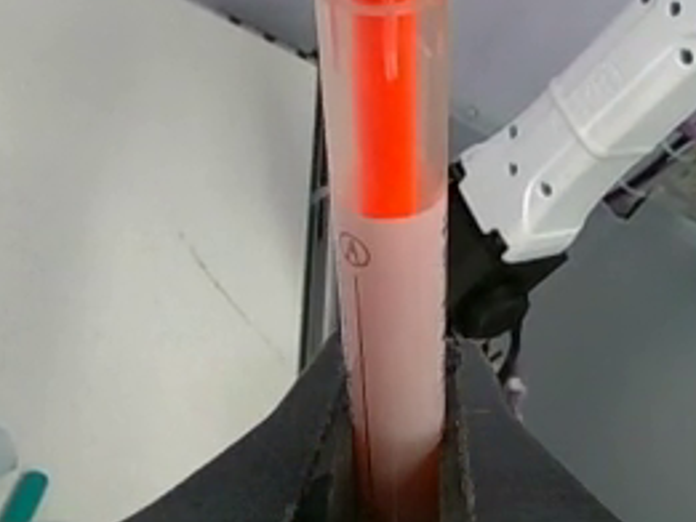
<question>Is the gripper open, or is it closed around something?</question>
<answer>It is closed around a translucent tube-shaped object.</answer>
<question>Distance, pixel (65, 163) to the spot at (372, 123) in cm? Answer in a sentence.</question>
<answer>Taking depth into account, pixel (65, 163) and the spot at (372, 123) are 55.9 centimeters apart.</answer>
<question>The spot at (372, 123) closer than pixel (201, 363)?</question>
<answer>Yep</answer>
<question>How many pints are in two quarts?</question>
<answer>Four pints</answer>
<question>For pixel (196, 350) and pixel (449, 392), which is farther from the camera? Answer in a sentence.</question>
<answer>As for pixel (196, 350) and pixel (449, 392), the farther away is pixel (196, 350).</answer>
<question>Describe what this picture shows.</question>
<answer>Dark gripper fingers hold up a translucent cylindrical object with a bright orange-red part inside, with a pale surface on the left and a white robotic-looking arm on the right.</answer>
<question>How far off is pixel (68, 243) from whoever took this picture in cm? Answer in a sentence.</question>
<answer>Pixel (68, 243) is at a depth of 58.7 centimeters.</answer>
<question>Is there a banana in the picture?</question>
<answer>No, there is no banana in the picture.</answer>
